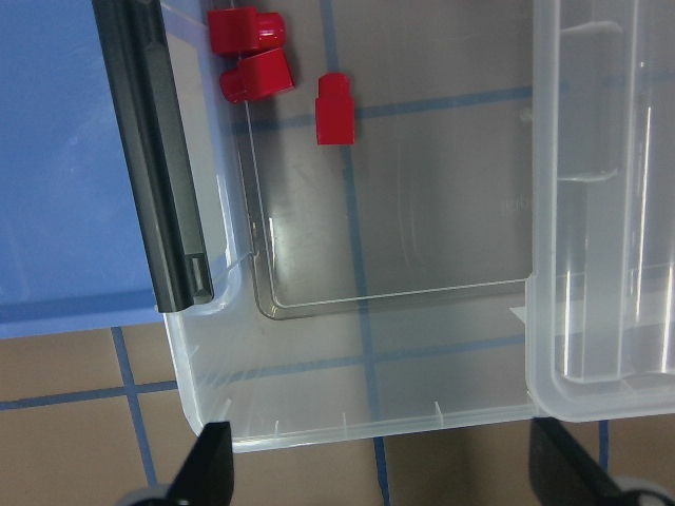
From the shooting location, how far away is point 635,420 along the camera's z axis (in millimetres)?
514

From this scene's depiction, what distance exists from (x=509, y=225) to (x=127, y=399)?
408 millimetres

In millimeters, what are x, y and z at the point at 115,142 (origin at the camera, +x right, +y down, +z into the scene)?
(-196, -98, 427)

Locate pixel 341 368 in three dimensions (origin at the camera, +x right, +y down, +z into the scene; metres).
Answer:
(0.001, 0.112, 0.483)

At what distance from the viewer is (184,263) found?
0.282 metres

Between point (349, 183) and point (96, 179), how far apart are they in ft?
0.738

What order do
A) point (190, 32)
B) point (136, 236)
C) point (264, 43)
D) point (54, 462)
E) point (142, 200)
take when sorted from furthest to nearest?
point (54, 462), point (136, 236), point (264, 43), point (190, 32), point (142, 200)

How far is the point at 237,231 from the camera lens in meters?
0.420

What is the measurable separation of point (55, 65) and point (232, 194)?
0.184 metres

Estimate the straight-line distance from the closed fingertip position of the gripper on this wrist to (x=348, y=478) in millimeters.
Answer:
397

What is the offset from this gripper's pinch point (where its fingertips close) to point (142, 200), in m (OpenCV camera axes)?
(-0.121, -0.087, 0.109)

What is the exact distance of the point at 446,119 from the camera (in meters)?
0.433

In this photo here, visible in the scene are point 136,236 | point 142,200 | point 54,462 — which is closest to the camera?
point 142,200

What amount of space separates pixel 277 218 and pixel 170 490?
0.347 metres

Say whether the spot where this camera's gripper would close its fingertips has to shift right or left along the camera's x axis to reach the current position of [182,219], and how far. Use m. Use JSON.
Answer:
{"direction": "left", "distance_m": 0.102}

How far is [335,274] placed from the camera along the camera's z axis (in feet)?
1.514

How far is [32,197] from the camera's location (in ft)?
1.429

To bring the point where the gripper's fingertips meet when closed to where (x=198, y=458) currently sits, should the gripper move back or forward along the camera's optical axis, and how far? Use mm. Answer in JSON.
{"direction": "back", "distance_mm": 37}

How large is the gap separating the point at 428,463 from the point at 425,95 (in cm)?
37.0

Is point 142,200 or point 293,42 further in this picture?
point 293,42

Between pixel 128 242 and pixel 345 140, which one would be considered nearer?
pixel 345 140

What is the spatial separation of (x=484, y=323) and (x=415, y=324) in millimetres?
68

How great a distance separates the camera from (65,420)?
19.23 inches

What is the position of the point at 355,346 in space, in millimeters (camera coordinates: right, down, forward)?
(15, 89, 478)

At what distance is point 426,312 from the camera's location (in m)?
0.473

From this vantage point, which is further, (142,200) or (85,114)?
(85,114)

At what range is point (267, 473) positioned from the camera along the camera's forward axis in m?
0.511
